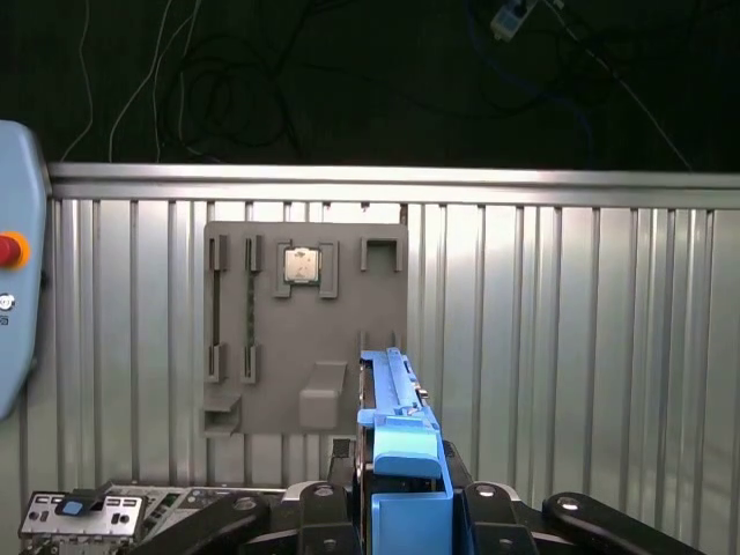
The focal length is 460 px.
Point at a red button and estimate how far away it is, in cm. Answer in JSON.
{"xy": [12, 253], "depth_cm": 42.6}
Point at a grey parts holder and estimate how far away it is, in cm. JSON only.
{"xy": [304, 295], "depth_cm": 46.7}
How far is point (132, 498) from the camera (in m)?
0.357
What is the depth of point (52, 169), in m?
0.470
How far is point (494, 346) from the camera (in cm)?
47.9
